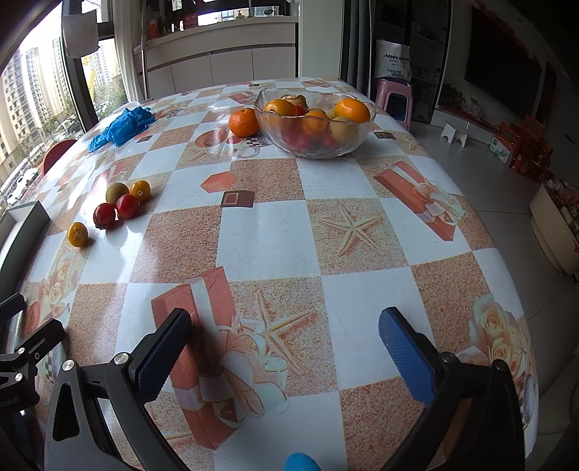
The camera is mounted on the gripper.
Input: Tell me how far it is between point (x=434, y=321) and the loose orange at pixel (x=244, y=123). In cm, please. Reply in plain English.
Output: Around 25.6 cm.
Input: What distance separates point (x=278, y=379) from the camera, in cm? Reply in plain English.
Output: Roughly 9.4 cm from the viewpoint.
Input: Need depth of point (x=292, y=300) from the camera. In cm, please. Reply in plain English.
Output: Its depth is about 12.0 cm.
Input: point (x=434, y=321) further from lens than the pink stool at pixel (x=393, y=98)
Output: no
